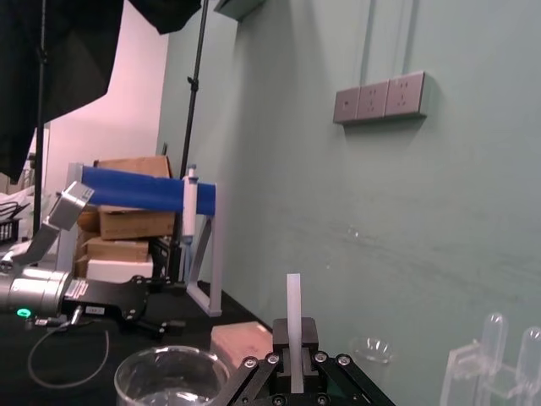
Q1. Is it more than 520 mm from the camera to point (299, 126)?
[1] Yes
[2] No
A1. [1] Yes

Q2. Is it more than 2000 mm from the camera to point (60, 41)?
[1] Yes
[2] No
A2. [2] No

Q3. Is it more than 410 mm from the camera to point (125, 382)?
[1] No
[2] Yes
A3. [1] No

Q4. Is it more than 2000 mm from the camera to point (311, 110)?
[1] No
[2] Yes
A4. [1] No

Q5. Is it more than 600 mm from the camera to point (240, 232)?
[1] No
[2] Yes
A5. [2] Yes

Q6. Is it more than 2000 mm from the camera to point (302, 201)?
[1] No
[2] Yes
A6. [1] No

